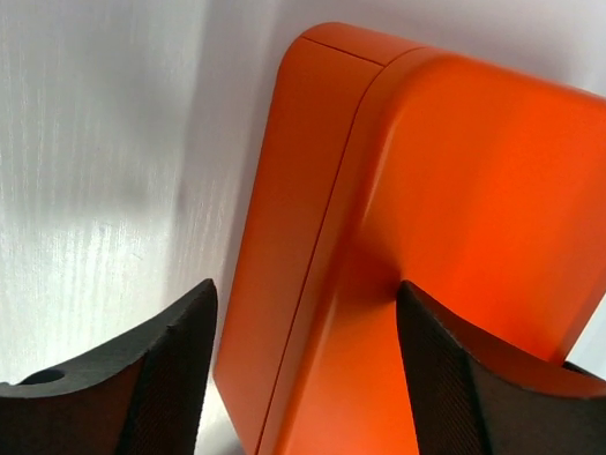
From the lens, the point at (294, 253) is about 150 millimeters away.
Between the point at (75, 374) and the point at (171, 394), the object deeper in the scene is the point at (171, 394).
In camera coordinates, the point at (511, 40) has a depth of 204 millimeters.
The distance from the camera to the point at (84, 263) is 162 millimeters.
